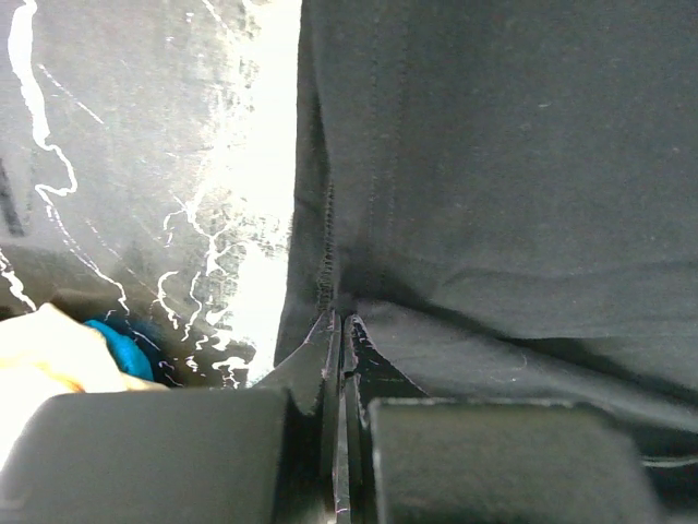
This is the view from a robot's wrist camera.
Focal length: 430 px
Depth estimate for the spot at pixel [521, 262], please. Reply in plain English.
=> From where the picture was taken, the spot at pixel [521, 262] is about 15.2 cm away.
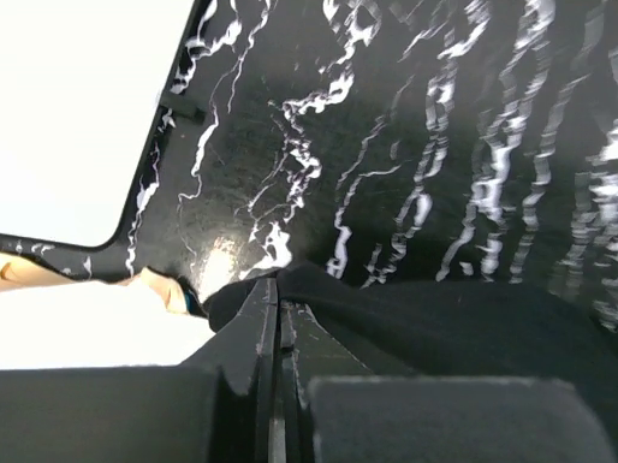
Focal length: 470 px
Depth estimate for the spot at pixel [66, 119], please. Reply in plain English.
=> From where the picture was taken, the spot at pixel [66, 119] is about 32.3 cm away.
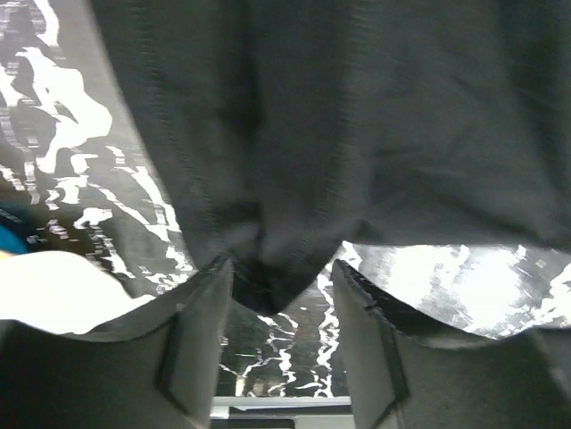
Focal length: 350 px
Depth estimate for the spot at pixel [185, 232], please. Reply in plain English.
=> From where the picture was taken, the spot at pixel [185, 232] is about 19.8 cm away.
